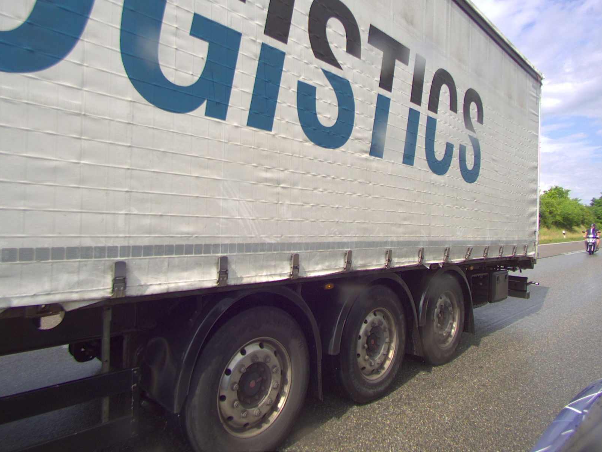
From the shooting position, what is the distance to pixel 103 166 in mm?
1571

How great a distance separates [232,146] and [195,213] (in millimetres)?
406

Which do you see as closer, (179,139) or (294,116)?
(179,139)

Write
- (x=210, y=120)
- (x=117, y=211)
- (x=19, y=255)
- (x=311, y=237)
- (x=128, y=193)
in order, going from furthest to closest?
(x=311, y=237), (x=210, y=120), (x=128, y=193), (x=117, y=211), (x=19, y=255)

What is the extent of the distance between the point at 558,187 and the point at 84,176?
9061 cm

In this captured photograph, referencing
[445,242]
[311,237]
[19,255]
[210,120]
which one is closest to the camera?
[19,255]

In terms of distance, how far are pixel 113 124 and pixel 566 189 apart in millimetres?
90447

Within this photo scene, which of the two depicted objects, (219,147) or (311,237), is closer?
(219,147)

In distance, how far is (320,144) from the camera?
261 cm

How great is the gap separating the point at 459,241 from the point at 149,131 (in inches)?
136

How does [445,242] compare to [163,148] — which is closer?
[163,148]

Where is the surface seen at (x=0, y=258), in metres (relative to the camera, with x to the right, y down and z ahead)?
(-1.11, 0.12, 1.31)

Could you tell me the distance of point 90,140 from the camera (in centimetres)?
156

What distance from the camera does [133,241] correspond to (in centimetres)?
170

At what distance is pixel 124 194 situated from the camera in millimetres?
1625

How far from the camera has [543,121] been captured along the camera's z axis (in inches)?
246

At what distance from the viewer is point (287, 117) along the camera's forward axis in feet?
7.65

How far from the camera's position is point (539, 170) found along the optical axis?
6.14m

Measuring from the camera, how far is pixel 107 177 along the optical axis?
159 centimetres

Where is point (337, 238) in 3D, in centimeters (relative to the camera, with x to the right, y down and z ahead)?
(25, 8, 263)

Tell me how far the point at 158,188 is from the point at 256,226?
2.11 ft

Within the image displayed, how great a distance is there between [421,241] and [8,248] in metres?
3.01

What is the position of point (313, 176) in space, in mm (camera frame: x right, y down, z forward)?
(83, -328, 2559)
